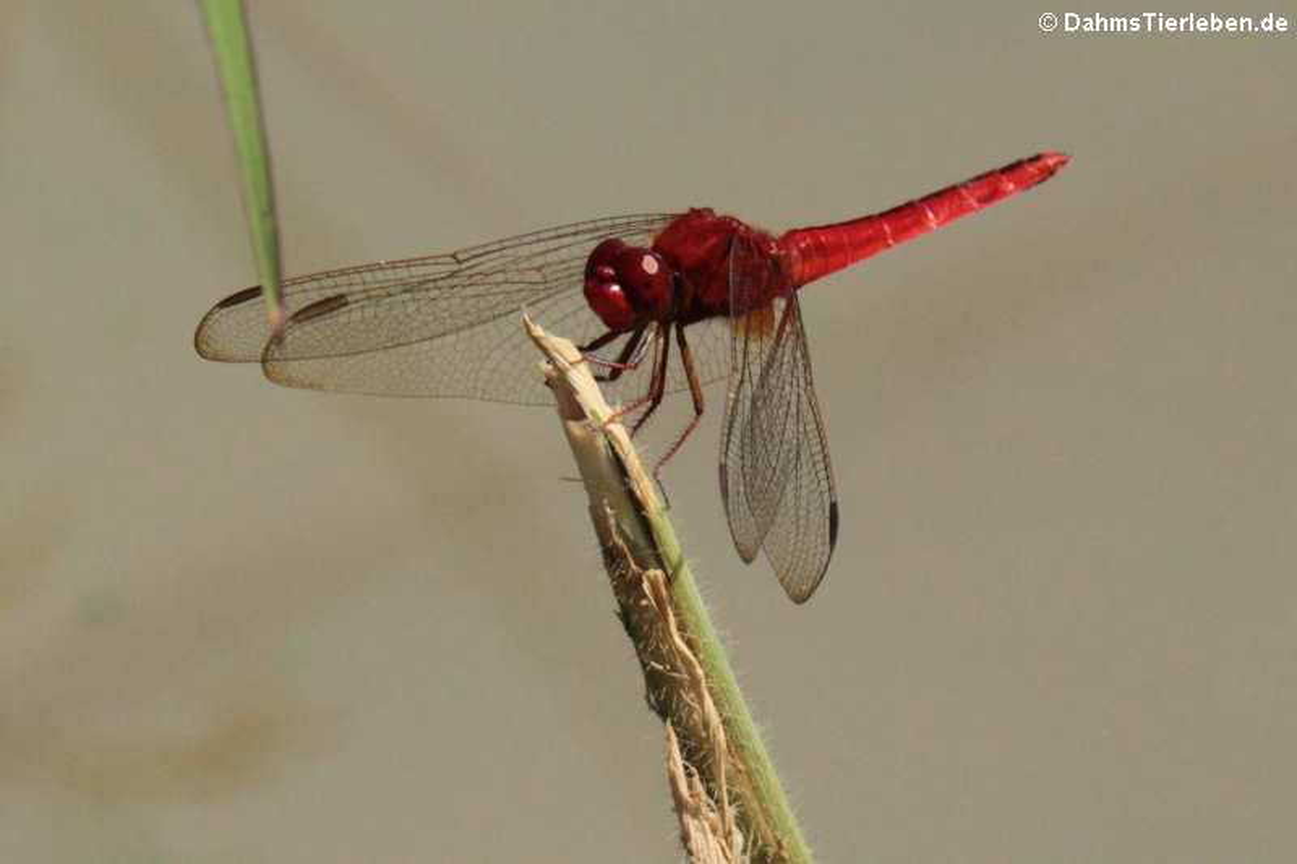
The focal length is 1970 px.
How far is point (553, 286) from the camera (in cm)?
9.4
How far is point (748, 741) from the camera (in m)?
0.067
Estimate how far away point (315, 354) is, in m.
0.090
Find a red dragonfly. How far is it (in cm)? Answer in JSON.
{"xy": [623, 321], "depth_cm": 8.7}
